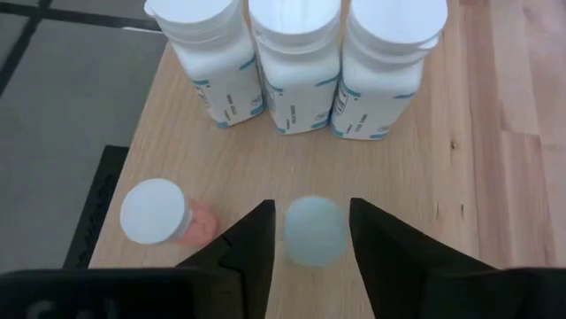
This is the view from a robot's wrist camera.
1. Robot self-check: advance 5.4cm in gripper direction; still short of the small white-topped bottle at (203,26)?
No.
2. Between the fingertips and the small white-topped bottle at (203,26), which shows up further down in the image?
The fingertips.
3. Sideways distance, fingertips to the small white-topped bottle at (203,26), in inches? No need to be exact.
left 2
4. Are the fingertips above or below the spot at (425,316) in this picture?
Above.
